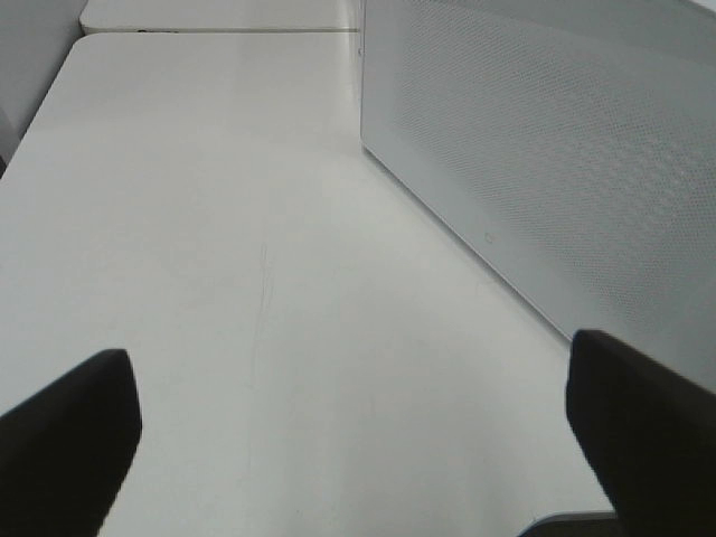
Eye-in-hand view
Estimate the extra distance from the camera to the surface at (x=272, y=173) compared with the white microwave door at pixel (x=537, y=169). Report lengths in millimetres. Reply in plain English.
Around 175 millimeters, I think.
please estimate depth for the surface at (x=529, y=431)
Report lengths in millimetres. Reply in plain English.
Approximately 371 millimeters.
I'd like the distance from the camera to the surface at (x=403, y=100). Report lengths in millimetres. Reply in plain English.
Depth: 449 millimeters.
Which is nearest the camera out of the surface at (x=26, y=140) and the surface at (x=20, y=320)? Reply in plain English.
The surface at (x=20, y=320) is the nearer one.
The white microwave door at pixel (x=537, y=169) to the surface at (x=26, y=140), how far in millimetres? Reply in plain English.
Straight line: 495 millimeters.
